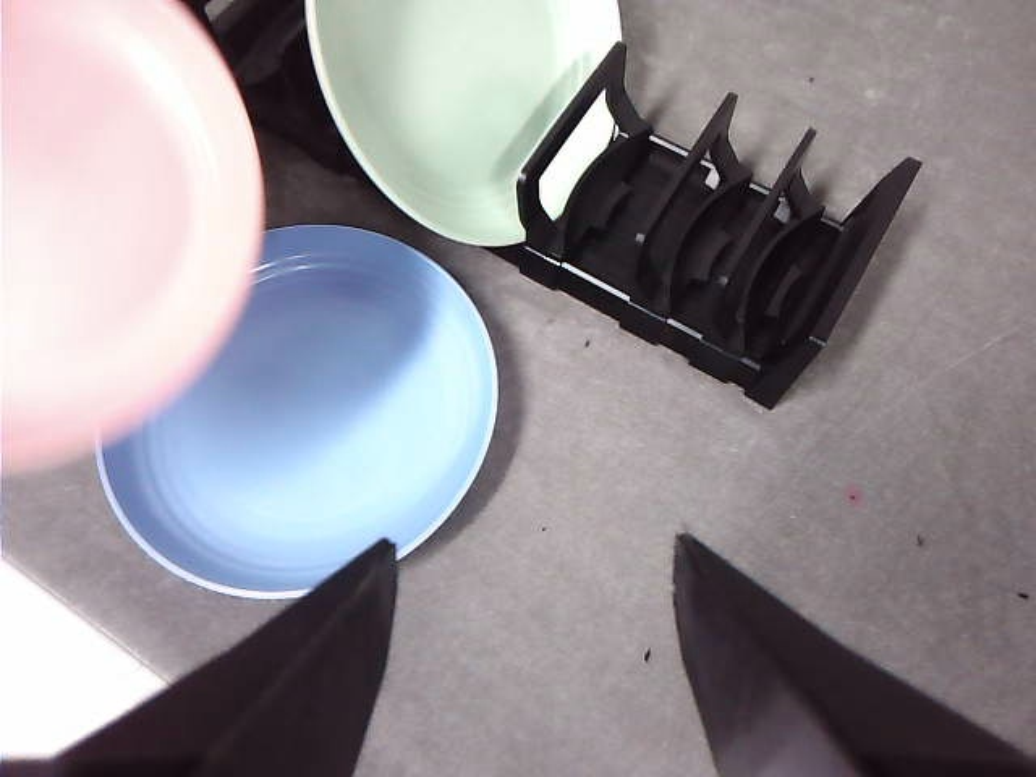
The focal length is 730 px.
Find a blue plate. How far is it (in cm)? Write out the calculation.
Position in the image: (309, 421)
Endpoints: (197, 585), (441, 268)
Span in pixels = √((441 - 197)² + (585 - 268)²) = 400 px
True span ≈ 19.6 cm
Distance = focal length × true span / span in pixels = 730 × 19.6 / 400 = 35.8 cm
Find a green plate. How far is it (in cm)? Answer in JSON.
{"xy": [455, 106], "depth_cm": 38.8}
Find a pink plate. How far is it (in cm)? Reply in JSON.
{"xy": [106, 227], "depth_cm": 27.9}
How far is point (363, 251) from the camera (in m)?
0.407
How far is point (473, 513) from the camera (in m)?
0.371
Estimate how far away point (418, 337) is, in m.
0.401
